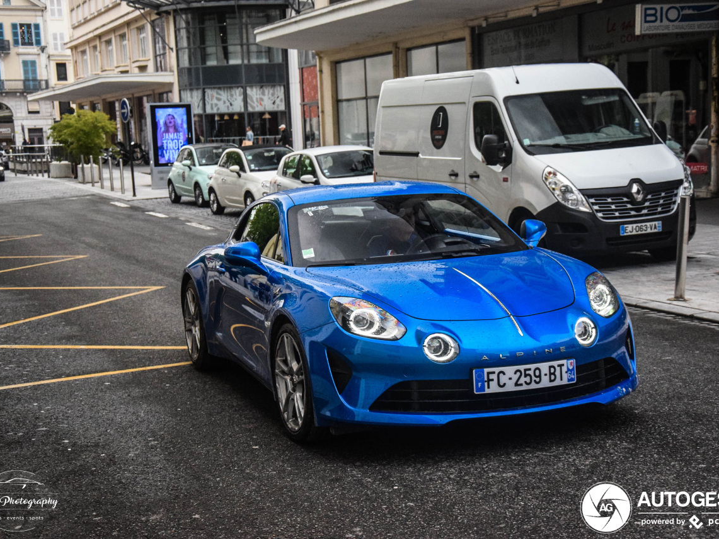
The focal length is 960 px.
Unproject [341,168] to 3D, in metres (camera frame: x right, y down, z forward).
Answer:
(-0.31, -1.71, 16.29)

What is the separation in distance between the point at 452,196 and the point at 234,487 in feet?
8.39

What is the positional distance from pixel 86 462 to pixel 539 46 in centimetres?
1840

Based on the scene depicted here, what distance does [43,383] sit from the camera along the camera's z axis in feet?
21.9

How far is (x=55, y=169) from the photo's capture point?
4157 centimetres

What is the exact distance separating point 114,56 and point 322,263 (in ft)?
181

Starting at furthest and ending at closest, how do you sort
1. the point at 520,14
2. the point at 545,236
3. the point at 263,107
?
the point at 263,107 > the point at 520,14 > the point at 545,236

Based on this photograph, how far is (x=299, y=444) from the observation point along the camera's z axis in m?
4.96

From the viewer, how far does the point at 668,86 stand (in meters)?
18.5

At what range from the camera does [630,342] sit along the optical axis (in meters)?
4.97

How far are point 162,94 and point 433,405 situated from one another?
152ft

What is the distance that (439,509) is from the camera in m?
3.95

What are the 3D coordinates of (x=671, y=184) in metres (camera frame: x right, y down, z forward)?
(3.49, -0.95, 10.70)

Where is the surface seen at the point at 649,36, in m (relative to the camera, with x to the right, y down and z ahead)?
(5.62, -4.52, 18.53)

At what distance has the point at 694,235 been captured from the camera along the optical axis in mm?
13113

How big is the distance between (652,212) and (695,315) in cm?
284

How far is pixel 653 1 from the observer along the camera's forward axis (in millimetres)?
16552

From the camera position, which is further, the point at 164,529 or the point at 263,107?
the point at 263,107

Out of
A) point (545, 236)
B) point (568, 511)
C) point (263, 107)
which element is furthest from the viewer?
point (263, 107)

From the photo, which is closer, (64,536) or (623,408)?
(64,536)

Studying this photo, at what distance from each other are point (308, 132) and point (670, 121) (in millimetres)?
18948

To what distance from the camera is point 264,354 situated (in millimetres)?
5376

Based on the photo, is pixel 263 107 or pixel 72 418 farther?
pixel 263 107
